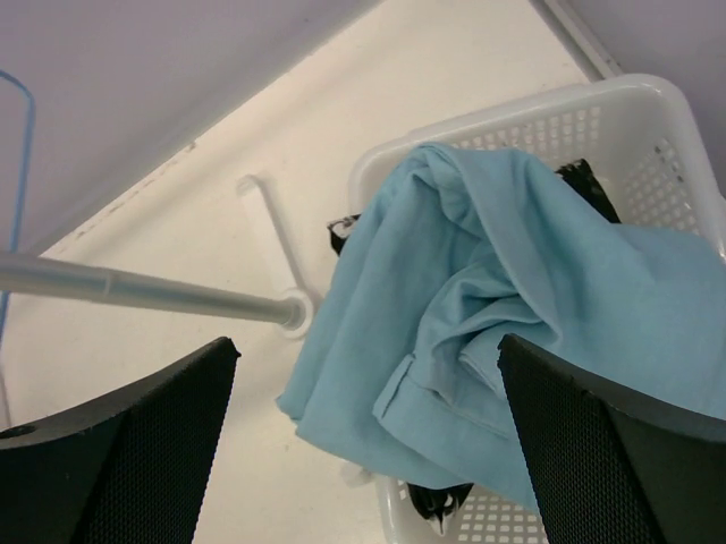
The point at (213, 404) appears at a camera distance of 5 inches.
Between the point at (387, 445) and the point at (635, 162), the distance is 12 inches.
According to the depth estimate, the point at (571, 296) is 12 inches from the camera.
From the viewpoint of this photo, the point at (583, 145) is 15 inches away.
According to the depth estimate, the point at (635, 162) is 14 inches from the camera.
